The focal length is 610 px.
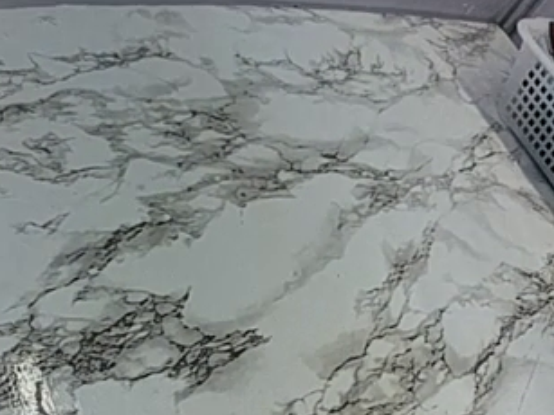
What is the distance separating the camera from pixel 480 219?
529mm

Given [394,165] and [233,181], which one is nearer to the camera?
[233,181]

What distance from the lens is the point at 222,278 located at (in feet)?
1.272

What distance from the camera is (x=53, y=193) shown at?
0.372 metres

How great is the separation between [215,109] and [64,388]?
0.832ft

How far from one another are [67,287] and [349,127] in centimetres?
28.9

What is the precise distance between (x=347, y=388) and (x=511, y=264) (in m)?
0.221

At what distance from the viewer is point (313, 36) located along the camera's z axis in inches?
23.21

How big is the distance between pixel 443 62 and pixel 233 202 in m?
0.366

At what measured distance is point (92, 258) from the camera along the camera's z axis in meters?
0.358

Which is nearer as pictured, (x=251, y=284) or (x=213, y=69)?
(x=251, y=284)

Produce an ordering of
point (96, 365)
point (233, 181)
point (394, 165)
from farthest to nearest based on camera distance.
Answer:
point (394, 165)
point (233, 181)
point (96, 365)

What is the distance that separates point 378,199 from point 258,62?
0.163 m

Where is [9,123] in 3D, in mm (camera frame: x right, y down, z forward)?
(-184, -58, 389)

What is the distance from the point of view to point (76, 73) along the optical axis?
44.1 cm

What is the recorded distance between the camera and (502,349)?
449 millimetres

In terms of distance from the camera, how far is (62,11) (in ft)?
1.551

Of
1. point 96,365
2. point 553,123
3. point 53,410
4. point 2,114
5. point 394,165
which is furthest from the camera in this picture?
point 553,123

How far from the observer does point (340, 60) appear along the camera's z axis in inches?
23.04

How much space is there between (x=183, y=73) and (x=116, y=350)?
247mm

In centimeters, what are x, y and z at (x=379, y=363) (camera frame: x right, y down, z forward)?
(7.0, 10.5, 39.7)

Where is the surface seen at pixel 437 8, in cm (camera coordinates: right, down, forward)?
(21.5, -26.2, 76.0)

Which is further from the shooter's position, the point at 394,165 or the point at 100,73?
the point at 394,165
